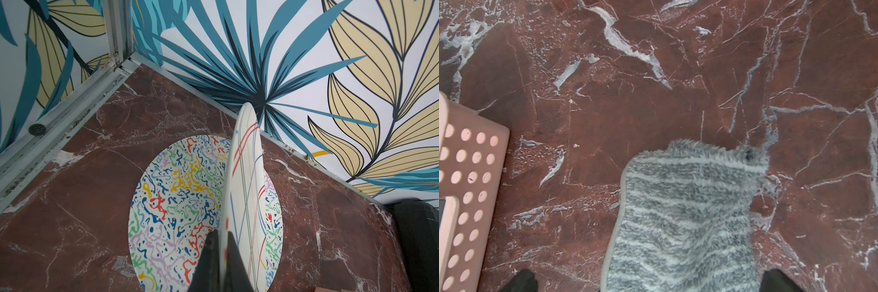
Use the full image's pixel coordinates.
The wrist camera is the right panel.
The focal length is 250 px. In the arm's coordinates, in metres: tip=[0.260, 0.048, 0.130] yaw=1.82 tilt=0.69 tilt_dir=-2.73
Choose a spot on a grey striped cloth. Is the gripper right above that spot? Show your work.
Grey striped cloth: pixel (684, 248)
Going straight down, the gripper lands at: (664, 245)
Gap right in the picture ≈ 0.012 m
Gap up in the picture ≈ 0.000 m
Picture right, in the arm's axes = (cos(yaw), sin(yaw)) = (cos(1.82), sin(1.82)) = (-0.247, 0.969)
Picture up, in the arm's axes = (-sin(yaw), cos(yaw)) = (-0.969, -0.247)
Move = gap right * picture right + gap up * picture up = 0.012 * (-0.247, 0.969) + 0.000 * (-0.969, -0.247) = (-0.003, 0.012) m
New position = tip + move = (0.260, 0.048) + (-0.003, 0.012) = (0.257, 0.060) m
Length of the move = sqrt((-0.003)^2 + 0.012^2) = 0.012 m
Lined up (within 0.02 m)? 0.012 < 0.02, so yes
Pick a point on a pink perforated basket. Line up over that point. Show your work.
Pink perforated basket: pixel (469, 170)
Going straight down, the gripper lands at: (664, 245)
Gap right in the picture ≈ -0.146 m
Gap up in the picture ≈ 0.047 m
Picture right, in the arm's axes = (cos(yaw), sin(yaw)) = (cos(1.82), sin(1.82)) = (-0.247, 0.969)
Picture up, in the arm's axes = (-sin(yaw), cos(yaw)) = (-0.969, -0.247)
Move = gap right * picture right + gap up * picture up = -0.146 * (-0.247, 0.969) + 0.047 * (-0.969, -0.247) = (-0.009, -0.153) m
New position = tip + move = (0.260, 0.048) + (-0.009, -0.153) = (0.251, -0.105) m
Length of the move = sqrt((-0.009)^2 + (-0.153)^2) = 0.153 m
Lined up before the move (within 0.02 m)? 0.153 >= 0.02, so no
